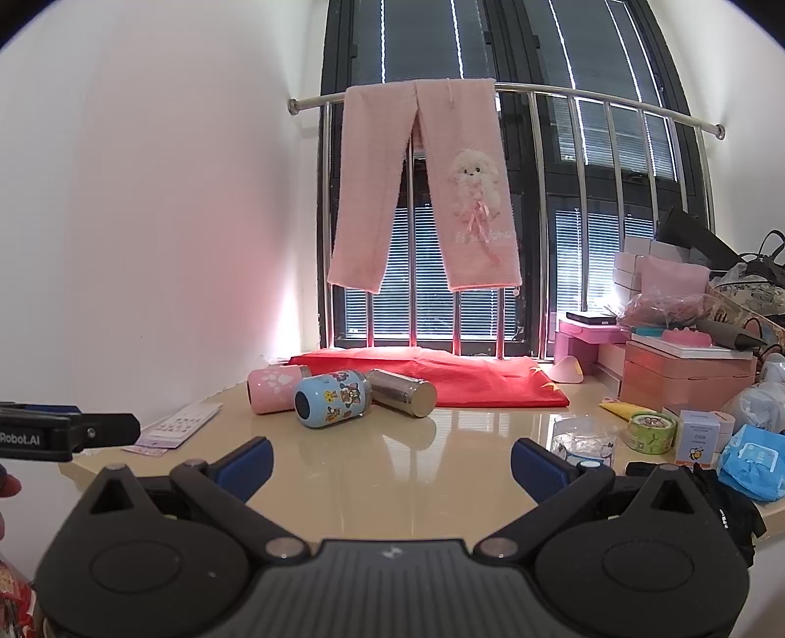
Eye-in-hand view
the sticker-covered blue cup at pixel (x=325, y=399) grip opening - 82 millimeters
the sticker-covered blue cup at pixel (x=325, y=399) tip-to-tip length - 131 millimeters
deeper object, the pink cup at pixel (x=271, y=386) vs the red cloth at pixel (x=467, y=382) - the red cloth
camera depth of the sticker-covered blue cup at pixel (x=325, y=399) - 558 millimeters
